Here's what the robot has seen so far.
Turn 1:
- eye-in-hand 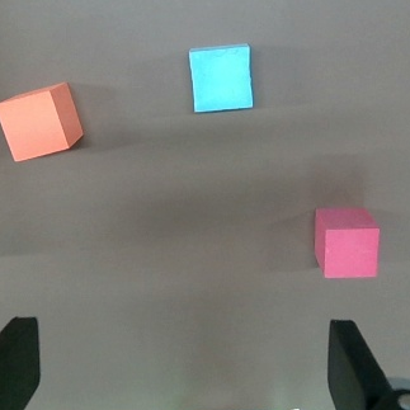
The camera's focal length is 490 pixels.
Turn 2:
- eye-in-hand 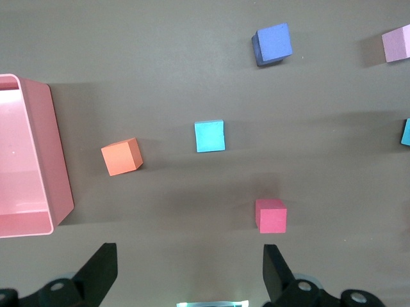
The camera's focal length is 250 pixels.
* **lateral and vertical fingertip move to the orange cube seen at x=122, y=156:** 0.167 m left / 0.029 m up.
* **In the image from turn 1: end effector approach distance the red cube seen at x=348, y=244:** 0.362 m.
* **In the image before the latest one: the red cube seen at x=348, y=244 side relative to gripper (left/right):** Right.
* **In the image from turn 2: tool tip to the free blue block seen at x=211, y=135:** 0.361 m.
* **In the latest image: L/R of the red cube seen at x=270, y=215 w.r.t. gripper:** Right.
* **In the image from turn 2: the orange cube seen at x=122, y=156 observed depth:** 0.519 m.
